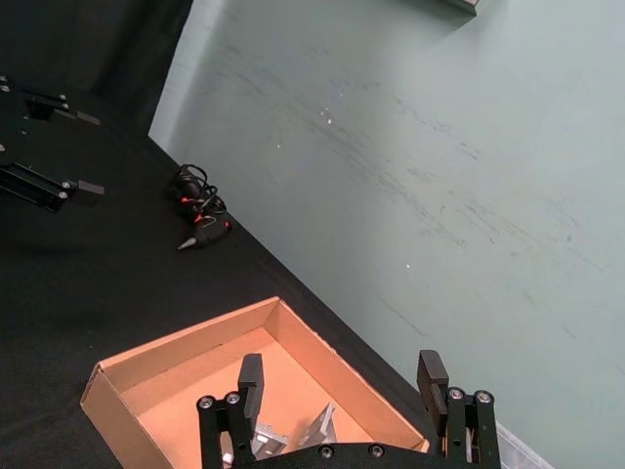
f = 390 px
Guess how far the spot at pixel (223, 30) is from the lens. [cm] 95.9 cm
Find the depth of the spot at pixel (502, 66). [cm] 64.5 cm
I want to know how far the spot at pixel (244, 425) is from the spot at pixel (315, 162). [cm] 74.8 cm
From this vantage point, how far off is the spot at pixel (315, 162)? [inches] 33.1 in
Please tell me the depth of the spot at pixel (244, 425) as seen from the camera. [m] 0.127 m
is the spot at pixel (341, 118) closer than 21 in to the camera no
